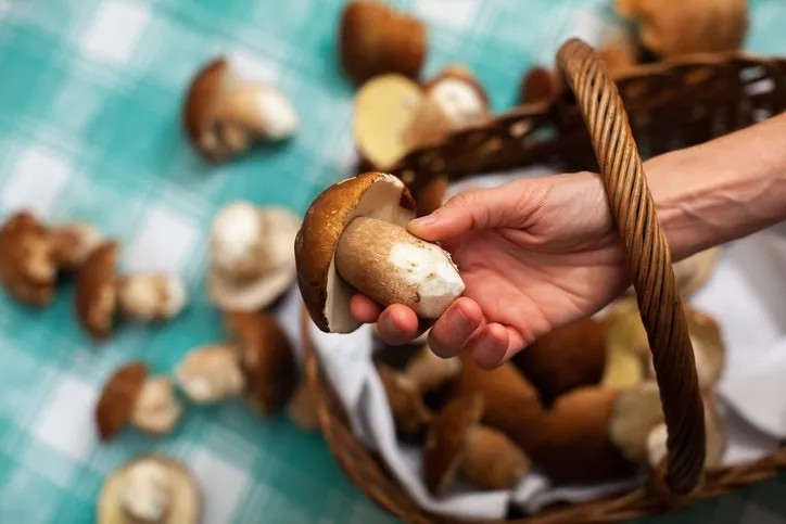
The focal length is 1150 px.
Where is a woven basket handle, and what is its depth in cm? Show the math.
Position in the image: (642, 260)
Edge pixels: (583, 42), (697, 482)
Apparent size = √((697 − 583)² + (482 − 42)²) = 455 px
True size ≈ 22.0 cm
Distance = focal length × true size / apparent size = 1150 × 22.0 / 455 = 55.6 cm
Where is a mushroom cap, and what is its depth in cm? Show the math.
Position in the image: (327, 240)
Edge pixels: (308, 314), (374, 173)
Apparent size = √((374 − 308)² + (314 − 173)²) = 156 px
True size ≈ 7.5 cm
Distance = focal length × true size / apparent size = 1150 × 7.5 / 156 = 55.3 cm
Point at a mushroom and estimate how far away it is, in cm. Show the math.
Position in the image: (369, 255)
Edge pixels: (304, 222), (458, 296)
Apparent size = √((458 − 304)² + (296 − 222)²) = 171 px
True size ≈ 8.3 cm
Distance = focal length × true size / apparent size = 1150 × 8.3 / 171 = 55.8 cm
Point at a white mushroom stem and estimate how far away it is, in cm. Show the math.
Position in the image: (397, 267)
Edge pixels: (340, 239), (458, 296)
Apparent size = √((458 − 340)² + (296 − 239)²) = 131 px
True size ≈ 6.4 cm
Distance = focal length × true size / apparent size = 1150 × 6.4 / 131 = 56.2 cm
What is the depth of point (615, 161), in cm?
55.9
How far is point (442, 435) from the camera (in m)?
0.697
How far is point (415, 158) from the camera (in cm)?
76.7
